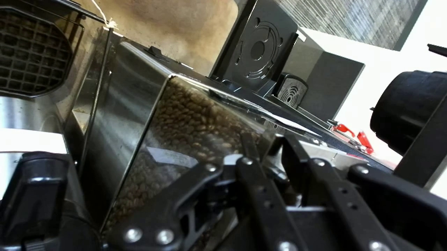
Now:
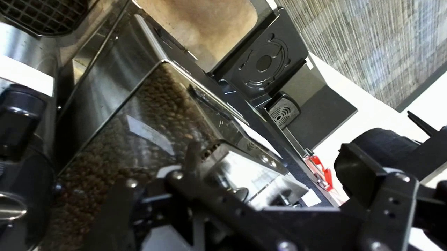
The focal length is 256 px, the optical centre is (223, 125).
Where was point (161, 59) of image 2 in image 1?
[167, 75]
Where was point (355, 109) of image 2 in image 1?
[362, 64]
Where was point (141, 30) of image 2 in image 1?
[134, 54]
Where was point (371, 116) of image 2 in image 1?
[382, 66]
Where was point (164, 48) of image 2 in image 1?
[164, 65]
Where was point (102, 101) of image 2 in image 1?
[119, 141]
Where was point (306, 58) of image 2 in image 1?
[297, 31]
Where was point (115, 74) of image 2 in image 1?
[122, 109]
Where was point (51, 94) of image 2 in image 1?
[65, 151]
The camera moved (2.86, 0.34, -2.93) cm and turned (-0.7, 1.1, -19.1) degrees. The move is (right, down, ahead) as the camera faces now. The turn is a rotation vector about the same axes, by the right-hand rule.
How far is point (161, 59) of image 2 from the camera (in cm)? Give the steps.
In image 1: (167, 75)
Lens distortion: small
Corrected for the turn = (167, 75) rotated by (0.7, -1.1, 19.1) degrees = (182, 55)
Shift in x = 182 - 161 = 21 px
Pixels from centre = 182 - 223 = -41 px
Depth = (focal length * move right - pixels from centre * move ahead) / shift = (256 * 2.86 - (-41) * (-2.93)) / 21 = (732.16 - 120.13) / 21 = 612.03 / 21 = 29.1 cm
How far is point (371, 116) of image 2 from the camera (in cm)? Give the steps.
In image 1: (382, 66)
Lens distortion: small
Corrected for the turn = (382, 66) rotated by (0.7, -1.1, 19.1) degrees = (386, 117)
Shift in x = 386 - 371 = 15 px
Pixels from centre = 386 - 223 = 163 px
Depth = (focal length * move right - pixels from centre * move ahead) / shift = (256 * 2.86 - 163 * (-2.93)) / 15 = (732.16 - (-477.59)) / 15 = 1209.75 / 15 = 80.7 cm
